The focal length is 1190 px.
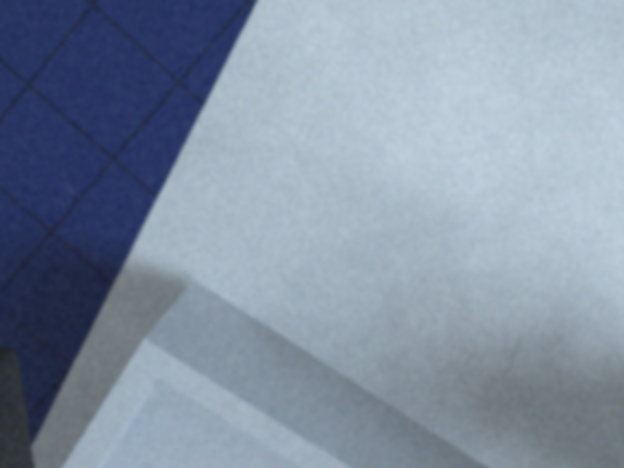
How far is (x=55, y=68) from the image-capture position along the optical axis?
336 millimetres

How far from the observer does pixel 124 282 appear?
35.1 cm

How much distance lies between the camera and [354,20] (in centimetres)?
31.7

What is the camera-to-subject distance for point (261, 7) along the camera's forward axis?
1.052 ft

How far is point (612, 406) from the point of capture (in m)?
0.335

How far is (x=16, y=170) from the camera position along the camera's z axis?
0.347 meters
